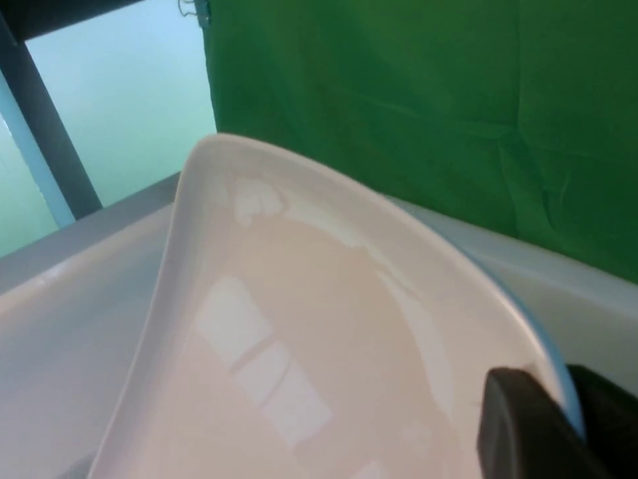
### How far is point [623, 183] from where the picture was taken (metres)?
Approx. 0.308 m

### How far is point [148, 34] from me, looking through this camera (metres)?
Approx. 1.332 m

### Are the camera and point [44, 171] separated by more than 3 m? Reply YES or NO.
NO

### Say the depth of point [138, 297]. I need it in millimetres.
Approx. 454 mm

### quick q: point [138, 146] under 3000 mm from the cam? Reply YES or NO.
YES

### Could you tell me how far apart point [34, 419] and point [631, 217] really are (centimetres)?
Approx. 40.2 cm

